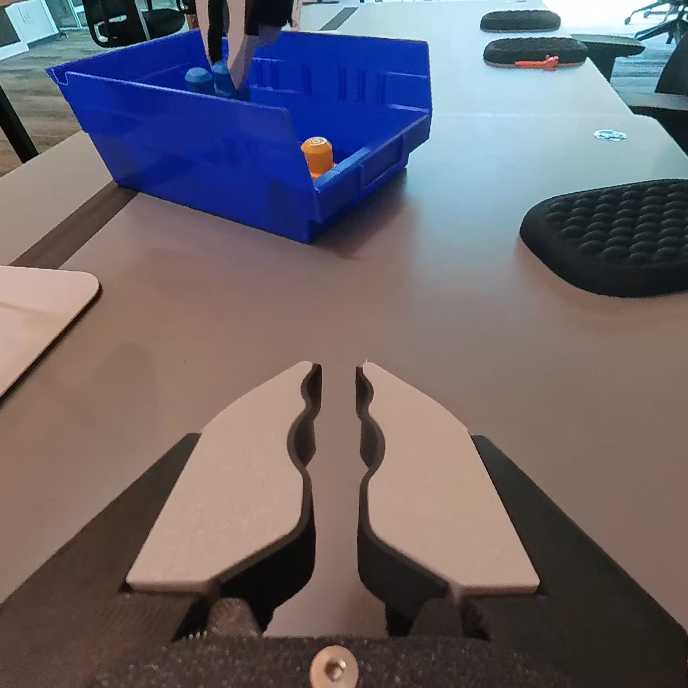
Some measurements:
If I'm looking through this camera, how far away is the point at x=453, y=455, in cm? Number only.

8.6

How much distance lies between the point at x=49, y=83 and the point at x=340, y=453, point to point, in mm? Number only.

5049

